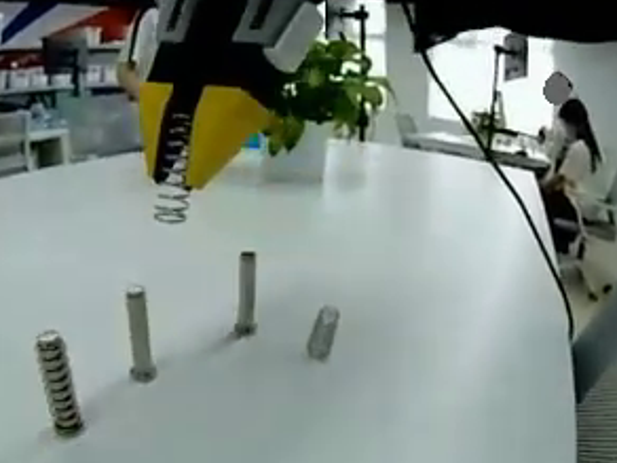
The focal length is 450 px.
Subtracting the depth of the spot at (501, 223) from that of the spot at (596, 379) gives -451mm.
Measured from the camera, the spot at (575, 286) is 2659mm away.
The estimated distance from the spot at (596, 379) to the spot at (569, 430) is 99mm.
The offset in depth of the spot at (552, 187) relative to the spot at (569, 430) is 2324mm.
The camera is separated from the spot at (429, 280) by 445mm.
